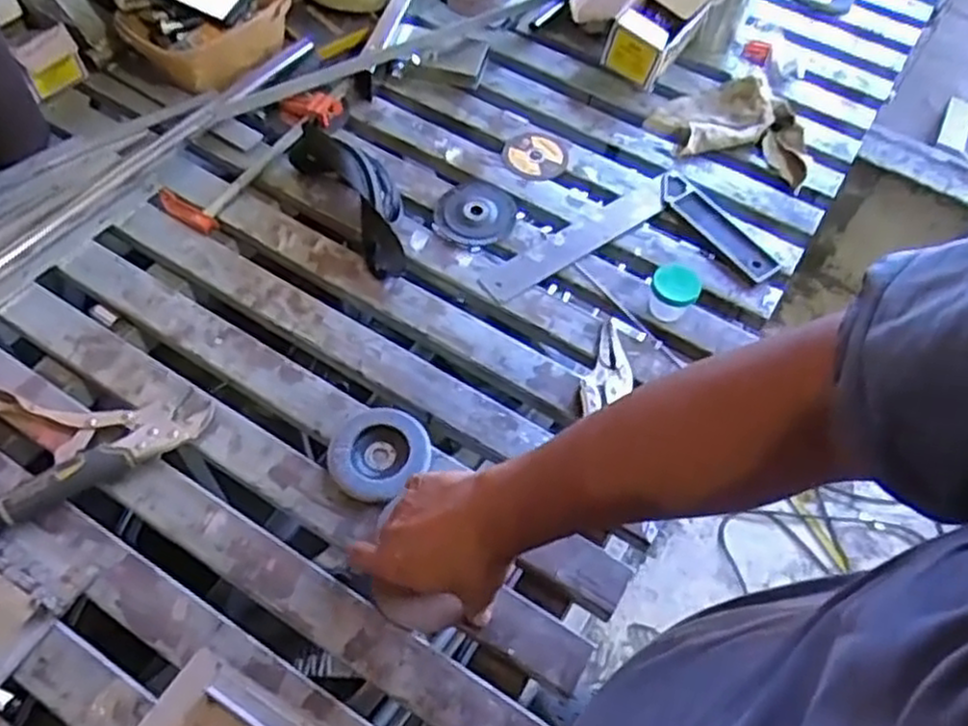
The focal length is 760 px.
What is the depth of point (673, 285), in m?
0.794
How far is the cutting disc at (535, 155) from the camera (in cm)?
95.9
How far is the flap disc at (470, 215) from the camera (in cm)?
89.6
